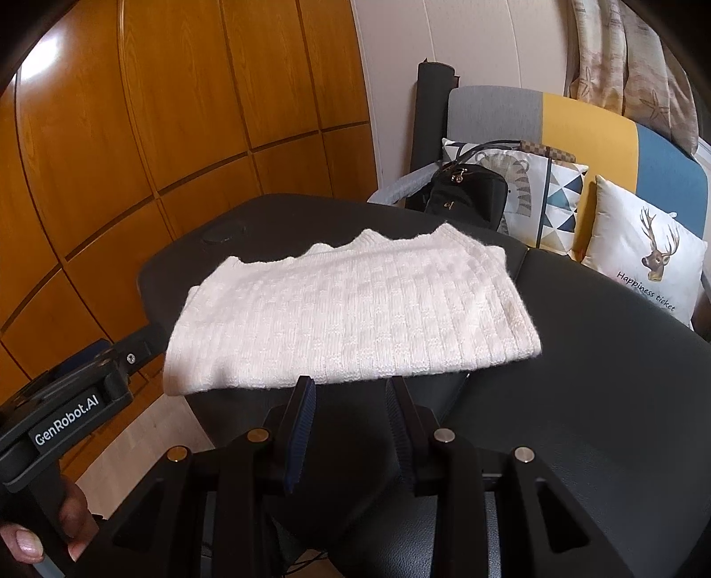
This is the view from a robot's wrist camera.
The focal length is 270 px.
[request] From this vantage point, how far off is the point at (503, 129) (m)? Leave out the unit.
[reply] 0.688
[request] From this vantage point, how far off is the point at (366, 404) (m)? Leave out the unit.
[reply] 0.259
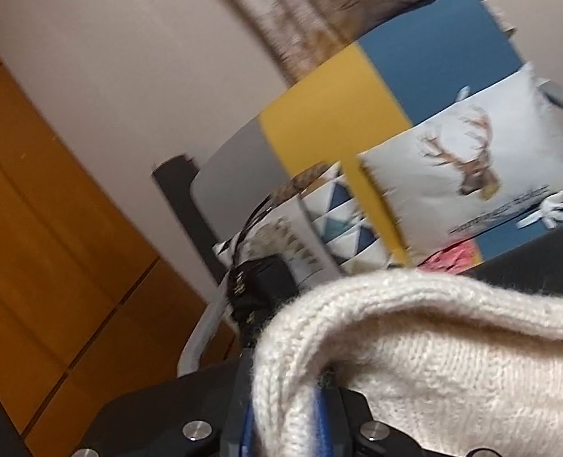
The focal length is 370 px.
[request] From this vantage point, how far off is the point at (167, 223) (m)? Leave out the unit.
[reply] 1.670
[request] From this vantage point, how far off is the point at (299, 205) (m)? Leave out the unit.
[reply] 0.986
